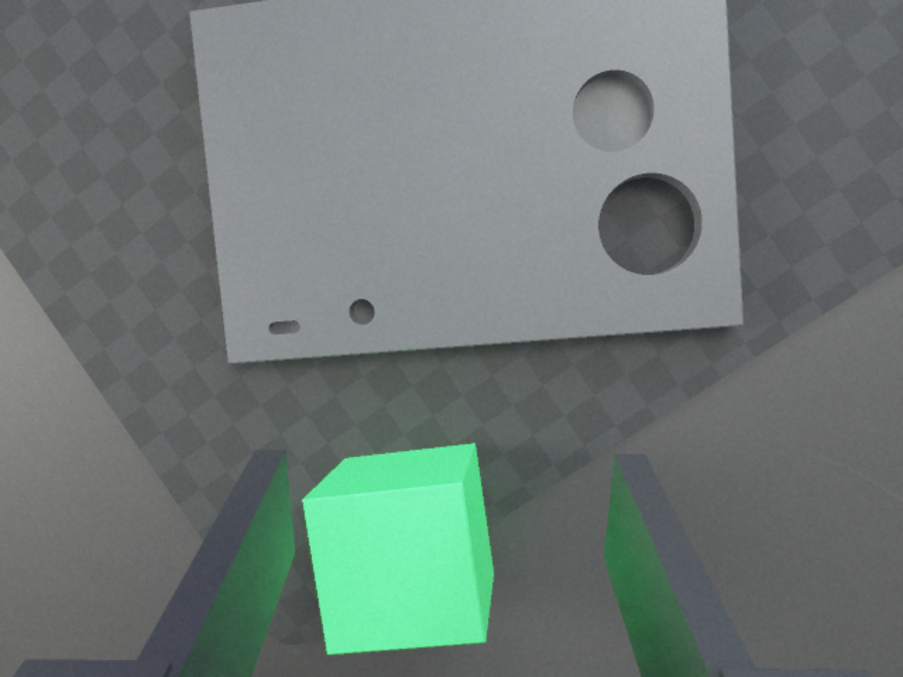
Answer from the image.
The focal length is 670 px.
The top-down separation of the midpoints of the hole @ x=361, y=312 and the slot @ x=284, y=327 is 27 mm.
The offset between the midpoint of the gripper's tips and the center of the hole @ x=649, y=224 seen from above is 75 mm.
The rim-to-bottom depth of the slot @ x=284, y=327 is 4 mm.
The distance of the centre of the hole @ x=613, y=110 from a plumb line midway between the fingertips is 98 mm.
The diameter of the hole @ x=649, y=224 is 31 mm.
